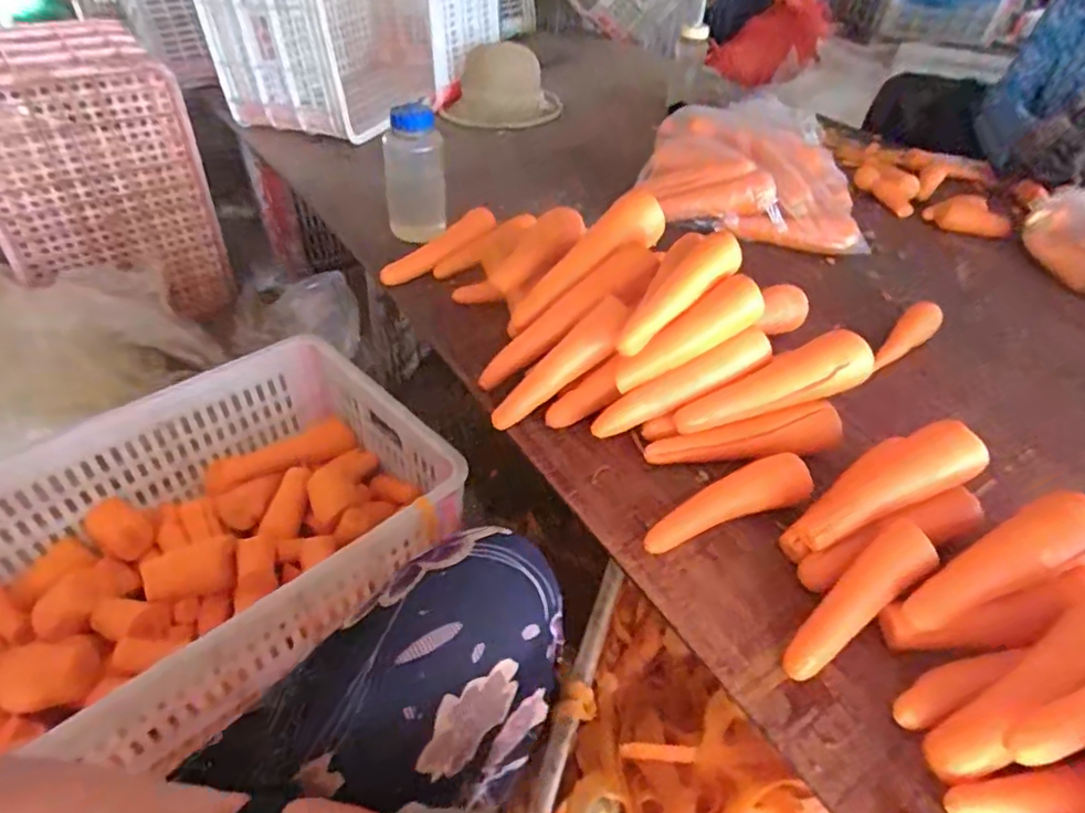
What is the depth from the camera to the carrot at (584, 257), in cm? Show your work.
Edges: (510, 331), (650, 193)
Actual size parallel to the image plane ~ 22.1 cm
Apparent size = sqrt((650 - 510)**2 + (331 - 193)**2) = 197 px
Focal length ~ 640 px
Distance = focal length * actual size / apparent size = 640 * 22.1 / 197 = 71.8 cm
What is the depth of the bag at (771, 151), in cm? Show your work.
Edges: (638, 182), (857, 223)
Actual size parallel to the image plane ~ 36.8 cm
Apparent size = sqrt((857 - 638)**2 + (223 - 182)**2) = 223 px
Distance = focal length * actual size / apparent size = 640 * 36.8 / 223 = 105.6 cm
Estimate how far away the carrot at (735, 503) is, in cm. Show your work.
Edges: (643, 541), (812, 479)
Actual size parallel to the image plane ~ 15.8 cm
Apparent size = sqrt((812 - 643)**2 + (541 - 479)**2) = 180 px
Distance = focal length * actual size / apparent size = 640 * 15.8 / 180 = 56.2 cm
